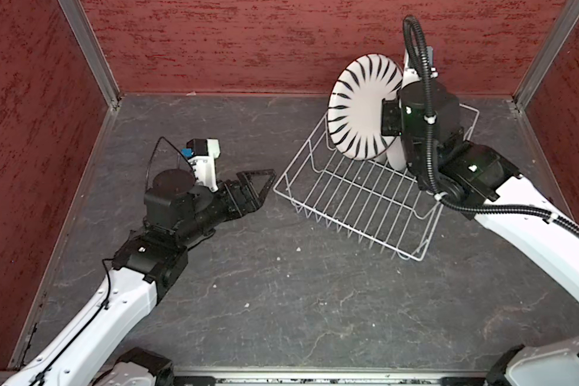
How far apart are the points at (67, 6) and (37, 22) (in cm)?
11.7
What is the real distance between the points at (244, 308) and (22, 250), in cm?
46.7
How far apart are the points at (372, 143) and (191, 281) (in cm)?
47.6
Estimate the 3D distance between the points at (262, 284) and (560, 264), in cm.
58.3
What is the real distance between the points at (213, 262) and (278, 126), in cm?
42.1
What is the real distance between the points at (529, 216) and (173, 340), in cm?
67.4
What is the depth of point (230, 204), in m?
0.691
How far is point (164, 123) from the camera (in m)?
1.182
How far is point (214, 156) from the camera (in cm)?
72.0
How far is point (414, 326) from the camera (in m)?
0.840
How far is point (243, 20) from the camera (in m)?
1.080
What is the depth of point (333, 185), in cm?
102.8
